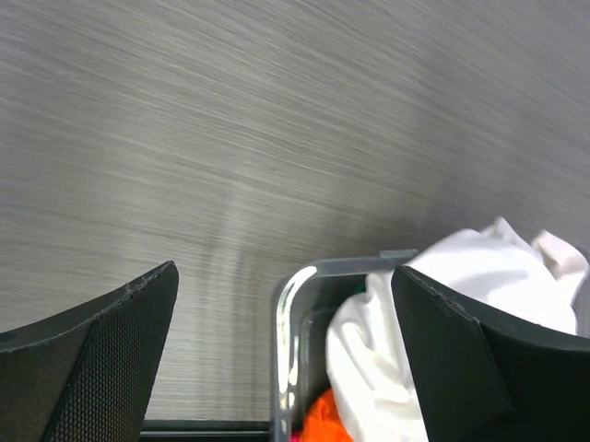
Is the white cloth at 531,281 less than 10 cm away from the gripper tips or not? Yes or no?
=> No.
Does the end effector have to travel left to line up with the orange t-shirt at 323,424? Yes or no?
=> No.
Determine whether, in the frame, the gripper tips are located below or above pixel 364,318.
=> Above.
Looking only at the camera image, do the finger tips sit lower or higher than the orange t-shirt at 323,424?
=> Higher.
